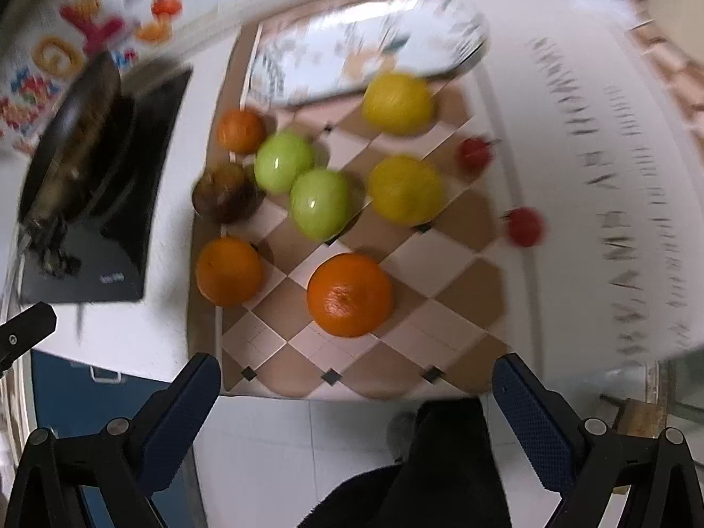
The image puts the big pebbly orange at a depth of 233 millimeters.
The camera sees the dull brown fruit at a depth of 283 millimeters.
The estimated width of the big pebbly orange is 64 millimeters.
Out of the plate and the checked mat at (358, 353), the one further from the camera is the plate.
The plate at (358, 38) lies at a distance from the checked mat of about 364 millimeters.
